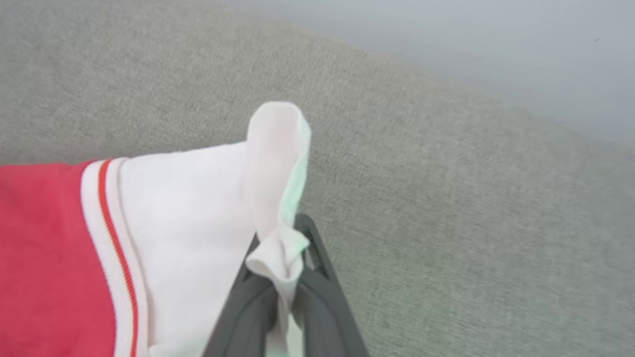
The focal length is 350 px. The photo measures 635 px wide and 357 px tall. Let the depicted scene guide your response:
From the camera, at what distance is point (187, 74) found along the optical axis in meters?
0.219

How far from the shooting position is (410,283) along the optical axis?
19.4cm

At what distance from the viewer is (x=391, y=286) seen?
0.192 m

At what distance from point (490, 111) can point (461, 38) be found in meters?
0.158

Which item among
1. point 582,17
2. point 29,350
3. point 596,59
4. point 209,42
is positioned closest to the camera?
point 29,350

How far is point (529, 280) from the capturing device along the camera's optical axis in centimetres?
20.6

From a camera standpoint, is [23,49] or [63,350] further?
[23,49]

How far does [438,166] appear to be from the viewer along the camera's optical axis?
0.222 m

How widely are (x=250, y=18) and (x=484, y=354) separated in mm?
251

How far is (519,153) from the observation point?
23.7 centimetres

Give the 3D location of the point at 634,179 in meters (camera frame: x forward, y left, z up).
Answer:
(0.245, -0.206, 0.000)

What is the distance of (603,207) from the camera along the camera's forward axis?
9.11 inches

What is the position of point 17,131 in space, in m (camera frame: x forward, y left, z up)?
(0.188, 0.180, 0.028)

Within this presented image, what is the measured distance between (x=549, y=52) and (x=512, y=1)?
7.4 cm

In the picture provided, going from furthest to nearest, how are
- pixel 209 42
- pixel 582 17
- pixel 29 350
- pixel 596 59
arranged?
pixel 596 59 → pixel 582 17 → pixel 209 42 → pixel 29 350

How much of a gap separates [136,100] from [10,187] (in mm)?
84

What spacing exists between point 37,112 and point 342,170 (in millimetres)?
190

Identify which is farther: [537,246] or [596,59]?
[596,59]

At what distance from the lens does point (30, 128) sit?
0.622 feet

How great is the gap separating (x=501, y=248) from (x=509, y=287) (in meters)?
0.021

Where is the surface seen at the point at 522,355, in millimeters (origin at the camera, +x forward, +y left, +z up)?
(192, -104, -91)

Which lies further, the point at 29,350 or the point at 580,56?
the point at 580,56

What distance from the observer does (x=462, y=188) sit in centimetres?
21.9
